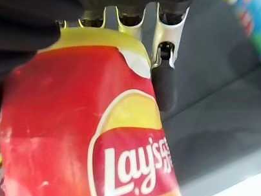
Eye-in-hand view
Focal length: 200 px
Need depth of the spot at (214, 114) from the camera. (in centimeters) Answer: 44.3
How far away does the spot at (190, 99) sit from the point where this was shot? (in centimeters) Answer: 50.7
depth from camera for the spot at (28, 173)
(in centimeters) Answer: 6.3
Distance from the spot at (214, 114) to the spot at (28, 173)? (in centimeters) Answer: 43.2
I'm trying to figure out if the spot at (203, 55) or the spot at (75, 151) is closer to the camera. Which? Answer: spot at (75, 151)
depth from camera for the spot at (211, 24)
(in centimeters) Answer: 44.7
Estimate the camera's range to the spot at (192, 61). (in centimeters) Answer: 47.4
